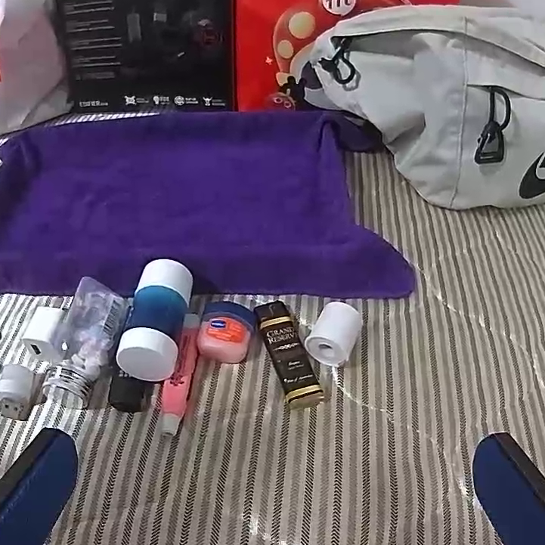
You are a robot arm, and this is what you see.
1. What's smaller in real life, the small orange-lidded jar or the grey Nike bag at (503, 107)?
small orange-lidded jar
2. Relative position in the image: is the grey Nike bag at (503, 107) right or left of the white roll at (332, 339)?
right
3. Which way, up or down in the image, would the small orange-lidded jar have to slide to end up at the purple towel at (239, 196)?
up
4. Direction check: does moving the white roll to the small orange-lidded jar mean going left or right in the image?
left
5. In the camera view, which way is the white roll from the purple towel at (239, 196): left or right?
right
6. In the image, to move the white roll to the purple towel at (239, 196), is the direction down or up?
up
